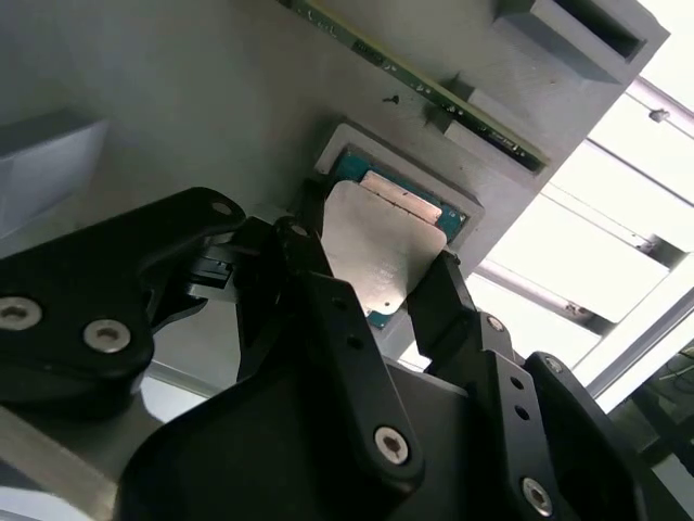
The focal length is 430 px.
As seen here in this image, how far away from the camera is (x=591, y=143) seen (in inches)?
6.01

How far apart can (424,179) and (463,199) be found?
0.050 ft

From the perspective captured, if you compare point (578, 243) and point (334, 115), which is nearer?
point (334, 115)

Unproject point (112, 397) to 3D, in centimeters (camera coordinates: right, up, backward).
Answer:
(-3.3, -2.0, -6.1)

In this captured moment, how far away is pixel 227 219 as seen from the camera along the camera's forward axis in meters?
0.106

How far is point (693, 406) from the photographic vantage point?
131.7 centimetres

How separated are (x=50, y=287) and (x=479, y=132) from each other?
110mm

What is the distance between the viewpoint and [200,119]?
0.469ft

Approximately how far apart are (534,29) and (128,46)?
0.122m

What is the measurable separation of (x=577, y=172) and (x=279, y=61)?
0.371 ft

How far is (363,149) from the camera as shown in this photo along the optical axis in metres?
0.135

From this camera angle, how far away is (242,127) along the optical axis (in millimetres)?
144

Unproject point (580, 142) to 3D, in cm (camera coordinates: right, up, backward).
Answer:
(8.0, 3.9, -14.5)

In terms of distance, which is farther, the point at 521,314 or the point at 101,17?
the point at 521,314

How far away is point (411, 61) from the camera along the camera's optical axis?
0.134 m

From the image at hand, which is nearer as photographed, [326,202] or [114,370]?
[114,370]

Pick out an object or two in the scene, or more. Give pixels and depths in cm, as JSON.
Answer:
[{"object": "cpu", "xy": [381, 244], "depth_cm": 14.5}]

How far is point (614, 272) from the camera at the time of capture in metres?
0.177
